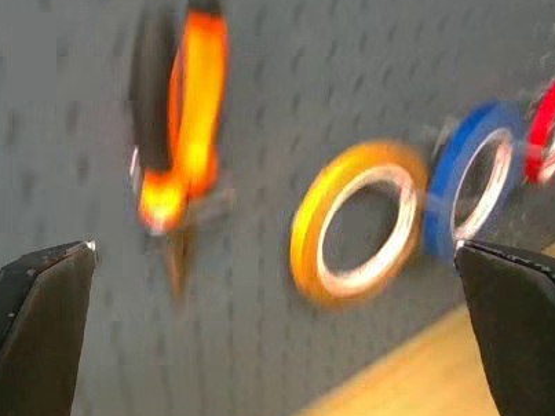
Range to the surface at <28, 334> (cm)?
7.1
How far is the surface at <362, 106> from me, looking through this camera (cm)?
30.9
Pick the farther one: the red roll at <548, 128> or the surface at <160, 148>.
red roll at <548, 128>
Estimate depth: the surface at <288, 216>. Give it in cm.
30.9
